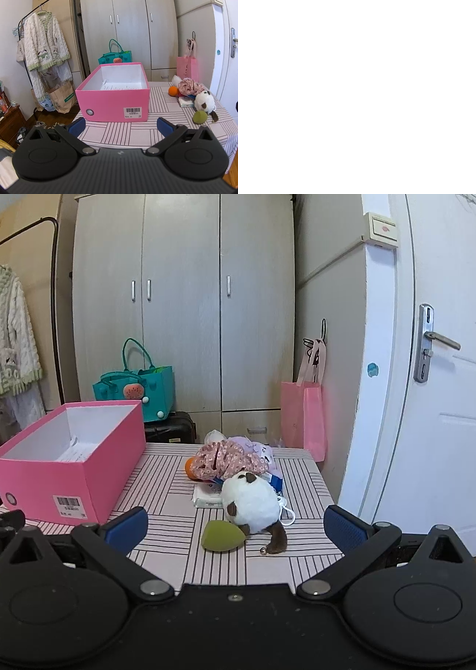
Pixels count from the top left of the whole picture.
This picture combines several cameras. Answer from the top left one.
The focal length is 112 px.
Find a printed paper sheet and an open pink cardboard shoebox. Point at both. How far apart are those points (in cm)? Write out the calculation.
Printed paper sheet: pixel (121, 86), depth: about 54.5 cm
Open pink cardboard shoebox: pixel (113, 103), depth: about 29.7 cm
Difference in the image plane: about 6.0 cm
Depth difference = 54.5 - 29.7 = 24.8 cm
Distance = sqrt(difference in the image plane^2 + depth difference^2) = sqrt(6.0^2 + 24.8^2) = 25.5 cm
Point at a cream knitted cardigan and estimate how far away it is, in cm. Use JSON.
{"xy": [44, 43], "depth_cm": 85.2}
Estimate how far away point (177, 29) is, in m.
1.040
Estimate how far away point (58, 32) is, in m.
0.999
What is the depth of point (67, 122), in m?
1.314
